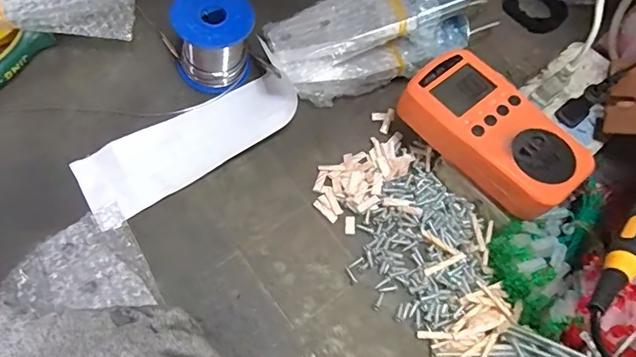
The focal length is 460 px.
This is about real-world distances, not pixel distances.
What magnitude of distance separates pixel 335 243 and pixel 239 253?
0.236ft

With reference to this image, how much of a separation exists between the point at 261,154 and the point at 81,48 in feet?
0.617

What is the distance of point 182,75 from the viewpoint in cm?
38.5

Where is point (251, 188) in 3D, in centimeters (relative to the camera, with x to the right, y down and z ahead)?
(-5.3, 0.8, 35.7)

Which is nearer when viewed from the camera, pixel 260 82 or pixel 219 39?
pixel 219 39

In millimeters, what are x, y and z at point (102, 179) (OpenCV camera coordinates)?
(-165, 0, 333)

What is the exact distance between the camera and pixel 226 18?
346mm

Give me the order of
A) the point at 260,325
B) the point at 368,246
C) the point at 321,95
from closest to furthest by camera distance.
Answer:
the point at 260,325, the point at 368,246, the point at 321,95

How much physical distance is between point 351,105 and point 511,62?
0.168 metres

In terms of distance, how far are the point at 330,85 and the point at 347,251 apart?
140 mm

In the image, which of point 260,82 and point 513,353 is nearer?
point 513,353

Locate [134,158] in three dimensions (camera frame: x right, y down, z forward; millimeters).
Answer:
(-144, -16, 344)

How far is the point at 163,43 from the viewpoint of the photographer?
39.4 centimetres

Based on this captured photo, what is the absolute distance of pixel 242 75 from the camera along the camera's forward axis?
1.280ft

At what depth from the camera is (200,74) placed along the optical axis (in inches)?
15.01

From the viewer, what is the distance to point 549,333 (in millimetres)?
331

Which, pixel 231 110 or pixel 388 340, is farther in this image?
pixel 231 110

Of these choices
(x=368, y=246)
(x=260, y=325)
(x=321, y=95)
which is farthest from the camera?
(x=321, y=95)

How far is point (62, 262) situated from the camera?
0.293 meters

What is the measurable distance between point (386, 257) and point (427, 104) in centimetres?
11.5

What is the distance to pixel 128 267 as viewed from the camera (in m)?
0.298

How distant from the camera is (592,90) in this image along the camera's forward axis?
0.369 meters

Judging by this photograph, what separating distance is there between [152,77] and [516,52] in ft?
1.118
